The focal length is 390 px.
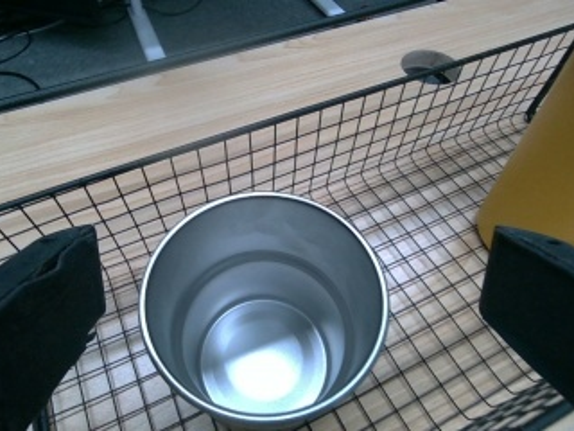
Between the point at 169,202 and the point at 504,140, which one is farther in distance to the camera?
the point at 504,140

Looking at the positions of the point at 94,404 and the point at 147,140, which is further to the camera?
the point at 147,140

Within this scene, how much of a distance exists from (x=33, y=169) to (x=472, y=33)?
393 mm

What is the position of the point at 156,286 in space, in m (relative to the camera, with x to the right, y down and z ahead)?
(-0.045, 0.025, 0.131)

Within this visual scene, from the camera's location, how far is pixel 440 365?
19.8 centimetres

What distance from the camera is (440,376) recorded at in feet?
0.639

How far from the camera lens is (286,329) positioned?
19.8 cm

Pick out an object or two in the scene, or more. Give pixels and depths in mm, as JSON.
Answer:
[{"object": "yellow cup", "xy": [573, 151], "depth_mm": 165}, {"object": "steel cup", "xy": [264, 311], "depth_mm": 202}]

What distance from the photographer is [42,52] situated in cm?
135.3

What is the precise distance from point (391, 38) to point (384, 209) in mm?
199

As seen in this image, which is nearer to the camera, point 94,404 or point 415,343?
point 94,404

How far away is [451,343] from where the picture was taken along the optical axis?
0.204 meters

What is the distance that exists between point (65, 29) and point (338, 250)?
173.0cm

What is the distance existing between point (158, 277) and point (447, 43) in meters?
0.347

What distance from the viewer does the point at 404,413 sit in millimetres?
184

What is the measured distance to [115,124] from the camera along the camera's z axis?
282 mm

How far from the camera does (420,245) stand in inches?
9.27

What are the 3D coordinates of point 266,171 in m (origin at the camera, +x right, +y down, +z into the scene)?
(-0.014, -0.030, 0.262)
